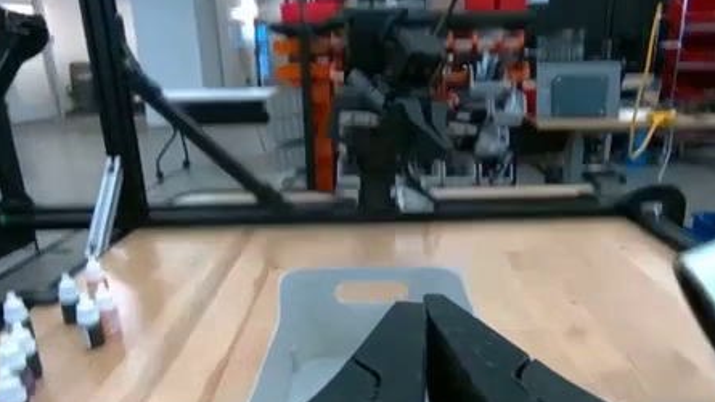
Compared to the tray at [312, 328], how much farther from the lens is the surface at [71, 84]?
A) 795.1 cm B) 387.1 cm
B
Compared to the small group at [16, 367], how much farther from the lens is the surface at [224, 324]?
A) 31.8 cm B) 54.9 cm C) 18.4 cm D) 10.7 cm
D
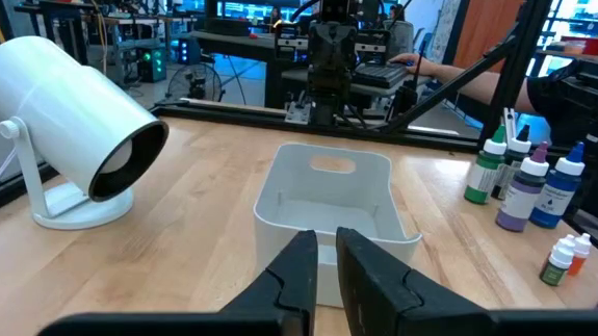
Compared to the stand at [30, 171], how much farther from the lens is the grey rectangular tray at [332, 196]?
A) 9.1 cm B) 12.8 cm
B
Compared to the surface at [300, 303], how much farther from the lens is the surface at [62, 96]?
A) 15.2 cm B) 25.3 cm
B
